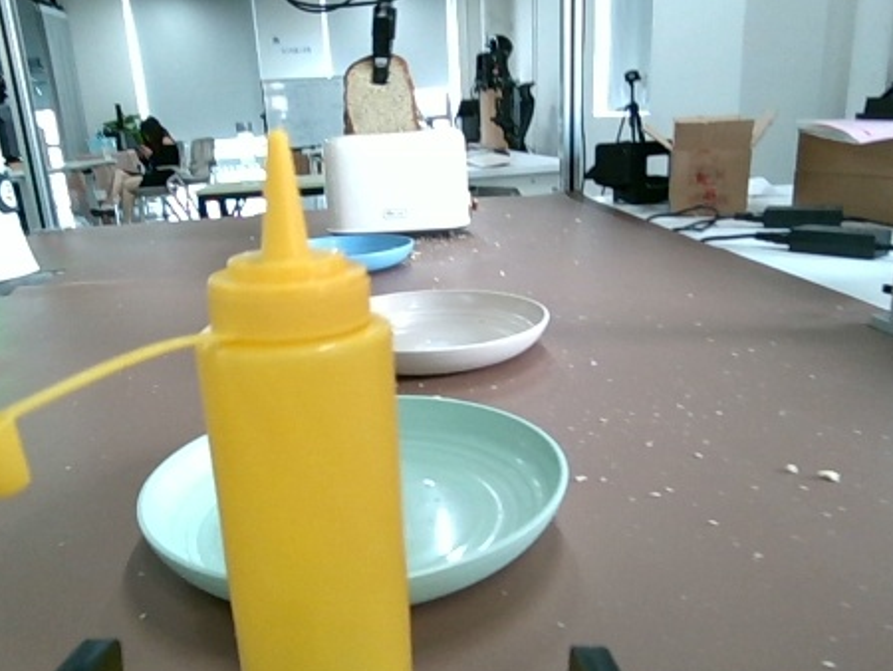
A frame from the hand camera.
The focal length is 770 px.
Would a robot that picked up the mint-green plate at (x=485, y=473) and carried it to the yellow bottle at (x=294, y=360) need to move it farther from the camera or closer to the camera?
closer

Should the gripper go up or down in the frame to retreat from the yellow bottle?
down

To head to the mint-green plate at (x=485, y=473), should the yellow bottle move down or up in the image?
down

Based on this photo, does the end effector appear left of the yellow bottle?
no

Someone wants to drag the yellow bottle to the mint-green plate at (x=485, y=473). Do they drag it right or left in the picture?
right

